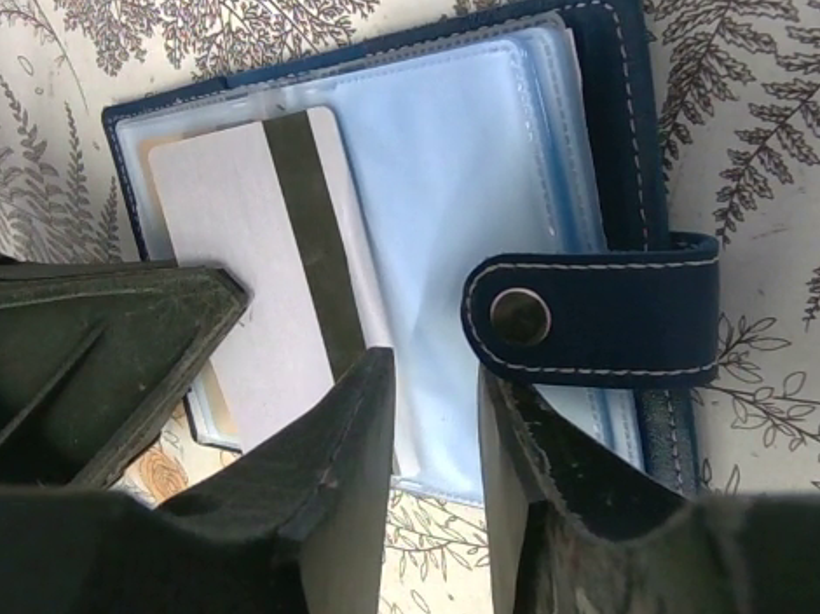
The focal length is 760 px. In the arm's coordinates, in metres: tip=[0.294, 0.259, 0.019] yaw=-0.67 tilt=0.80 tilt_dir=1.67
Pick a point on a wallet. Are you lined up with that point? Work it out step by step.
Wallet: pixel (491, 103)
Spot straight below the gripper: (452, 356)
Gap right in the picture ≈ 0.010 m
Gap up in the picture ≈ 0.051 m
Picture right, in the arm's axes = (cos(yaw), sin(yaw)) = (cos(-0.67), sin(-0.67)) = (0.784, -0.621)
Picture up, in the arm's axes = (-sin(yaw), cos(yaw)) = (0.621, 0.784)
Move = gap right × picture right + gap up × picture up = 0.010 × (0.784, -0.621) + 0.051 × (0.621, 0.784) = (0.040, 0.034) m
Target = tip + move = (0.294, 0.259) + (0.040, 0.034) = (0.334, 0.293) m
Length of the move = √(0.040² + 0.034²) = 0.052 m
Lined up (within 0.02 m)? 0.052 ≥ 0.02, so no
